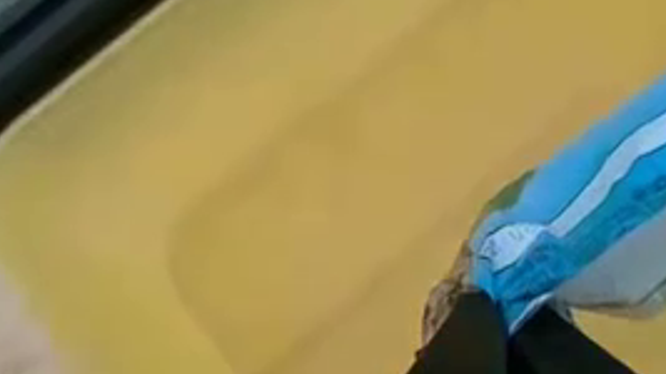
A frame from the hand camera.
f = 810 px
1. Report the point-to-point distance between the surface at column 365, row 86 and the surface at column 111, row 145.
about 80 millimeters
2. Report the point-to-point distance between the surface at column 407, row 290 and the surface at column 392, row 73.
about 65 millimeters
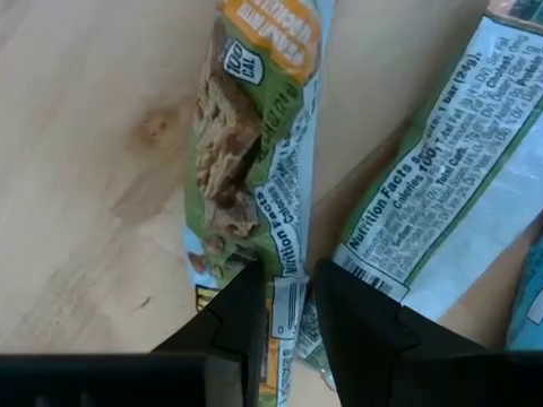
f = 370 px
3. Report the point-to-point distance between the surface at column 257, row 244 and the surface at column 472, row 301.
about 99 millimeters
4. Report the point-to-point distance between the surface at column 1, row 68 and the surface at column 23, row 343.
about 99 millimeters
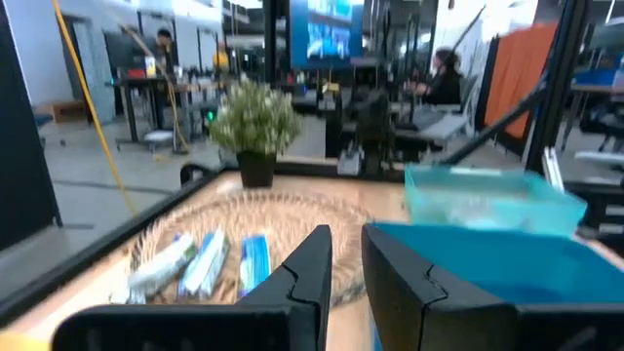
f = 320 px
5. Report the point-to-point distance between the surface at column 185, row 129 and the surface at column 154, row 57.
about 1045 millimeters
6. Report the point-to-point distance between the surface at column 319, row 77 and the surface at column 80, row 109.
about 5893 millimeters
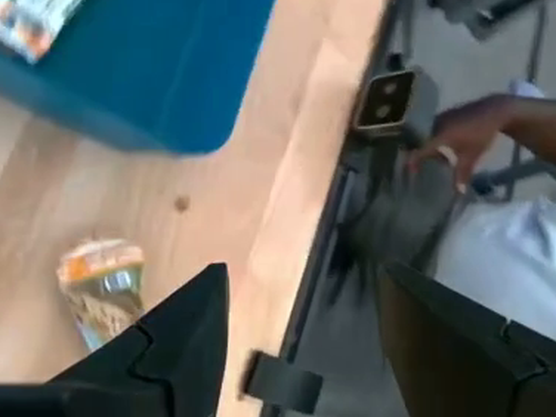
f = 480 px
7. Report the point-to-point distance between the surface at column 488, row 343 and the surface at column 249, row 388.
about 239 millimeters
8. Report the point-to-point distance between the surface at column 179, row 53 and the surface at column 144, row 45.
about 20 millimeters
